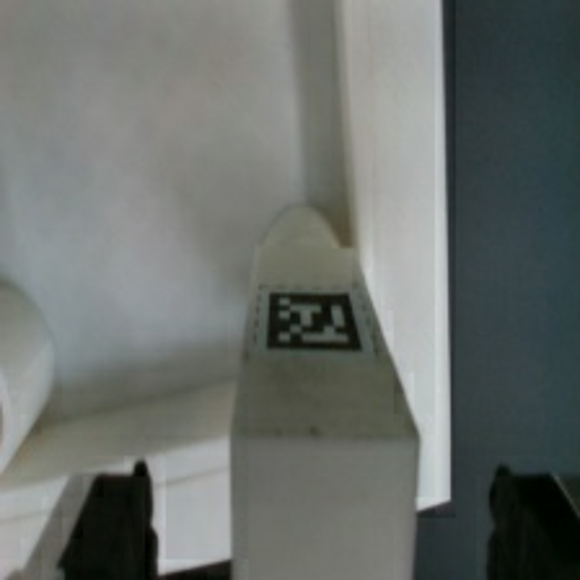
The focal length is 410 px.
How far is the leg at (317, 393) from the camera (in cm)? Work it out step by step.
Real span ~ 3.1 cm
Edge pixels: (236, 393), (405, 393)
Apparent span = 405 - 236 = 169 px
Depth = focal length * real span / apparent span = 410 * 3.1 / 169 = 7.5 cm
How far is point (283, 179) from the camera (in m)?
0.147
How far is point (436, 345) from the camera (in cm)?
13.2
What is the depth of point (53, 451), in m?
0.151
